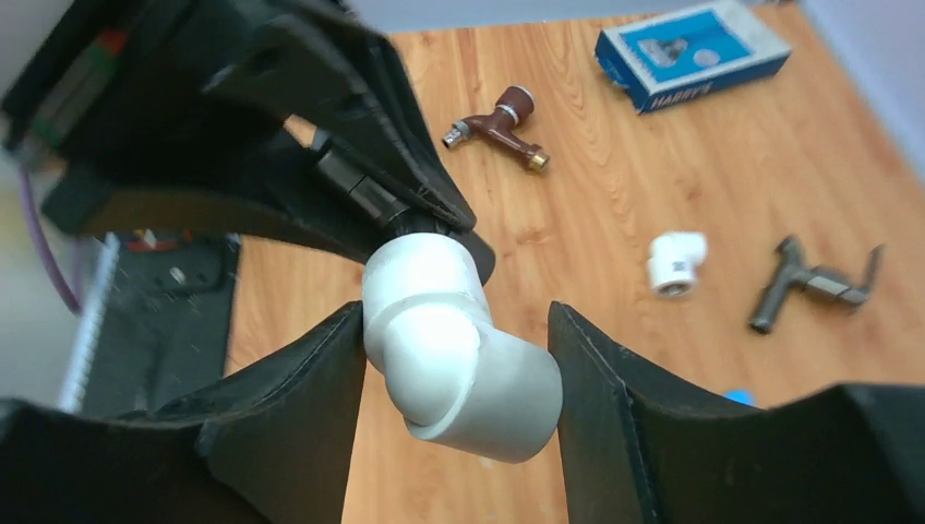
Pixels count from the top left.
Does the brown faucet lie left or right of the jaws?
right
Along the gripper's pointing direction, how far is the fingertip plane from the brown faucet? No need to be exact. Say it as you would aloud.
thirty-five centimetres
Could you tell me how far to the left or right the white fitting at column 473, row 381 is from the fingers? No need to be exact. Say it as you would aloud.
right: one centimetre
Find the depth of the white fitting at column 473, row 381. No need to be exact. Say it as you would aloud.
eleven centimetres
